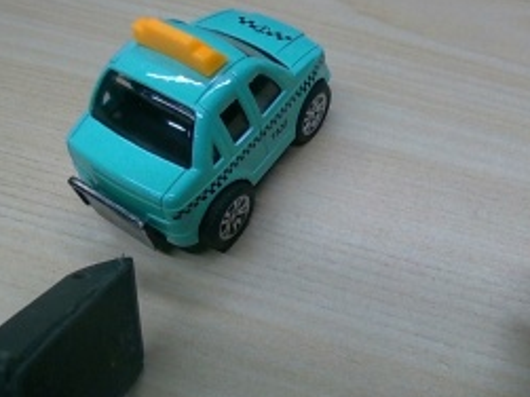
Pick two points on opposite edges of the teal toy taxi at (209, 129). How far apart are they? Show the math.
Real size ~ 4.1 cm
Endpoints: (108, 63), (269, 168)
Size in pixels = sqrt((269 - 108)**2 + (168 - 63)**2) = 192 px
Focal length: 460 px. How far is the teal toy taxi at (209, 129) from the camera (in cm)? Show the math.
Depth = focal length * real size / size in pixels = 460 * 4.1 / 192 = 9.8 cm
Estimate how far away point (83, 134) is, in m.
0.10
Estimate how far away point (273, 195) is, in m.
0.12
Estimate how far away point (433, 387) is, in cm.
9.6
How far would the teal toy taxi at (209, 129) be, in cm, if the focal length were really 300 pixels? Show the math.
Depth = focal length * real size / size in pixels = 300 * 4.1 / 192 = 6.4 cm
